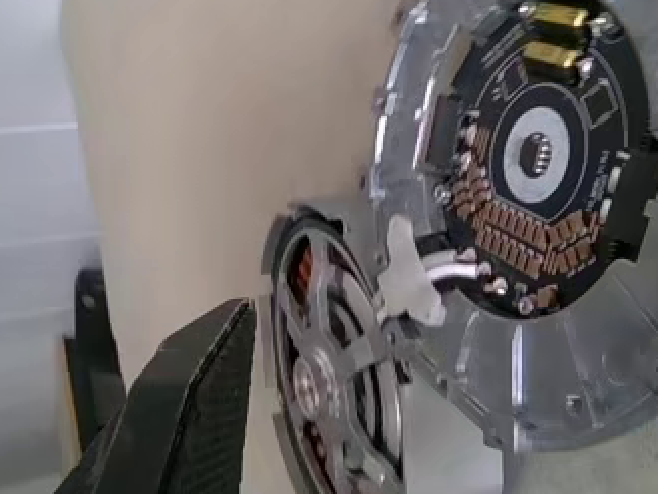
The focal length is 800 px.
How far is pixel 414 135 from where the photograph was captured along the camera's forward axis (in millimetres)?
138

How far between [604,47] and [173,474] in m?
0.077

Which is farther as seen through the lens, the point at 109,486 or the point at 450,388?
the point at 450,388

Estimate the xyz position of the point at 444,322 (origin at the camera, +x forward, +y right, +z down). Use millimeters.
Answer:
(124, 18, 12)

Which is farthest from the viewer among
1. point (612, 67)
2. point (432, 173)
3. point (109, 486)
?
point (432, 173)

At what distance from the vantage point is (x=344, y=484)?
0.175 m

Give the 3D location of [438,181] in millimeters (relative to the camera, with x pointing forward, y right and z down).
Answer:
(136, 19, -12)

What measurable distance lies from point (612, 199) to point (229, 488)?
6.1 cm

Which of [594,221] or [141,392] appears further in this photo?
[594,221]

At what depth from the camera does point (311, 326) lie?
0.181 metres

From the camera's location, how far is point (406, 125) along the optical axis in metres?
0.139

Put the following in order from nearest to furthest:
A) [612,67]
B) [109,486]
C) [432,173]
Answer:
1. [109,486]
2. [612,67]
3. [432,173]

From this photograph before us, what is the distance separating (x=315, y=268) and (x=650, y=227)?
3.49 inches

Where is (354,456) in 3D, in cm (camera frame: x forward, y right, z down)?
(16.9, 0.6, 4.4)

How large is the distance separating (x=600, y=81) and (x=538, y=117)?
0.014 m

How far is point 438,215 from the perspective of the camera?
0.135m

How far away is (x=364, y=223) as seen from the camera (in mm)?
154

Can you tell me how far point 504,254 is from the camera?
0.124m

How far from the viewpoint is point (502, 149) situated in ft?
0.410

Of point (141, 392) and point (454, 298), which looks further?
point (454, 298)

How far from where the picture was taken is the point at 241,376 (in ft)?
0.324

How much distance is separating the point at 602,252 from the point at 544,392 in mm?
21

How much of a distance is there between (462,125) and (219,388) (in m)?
0.067
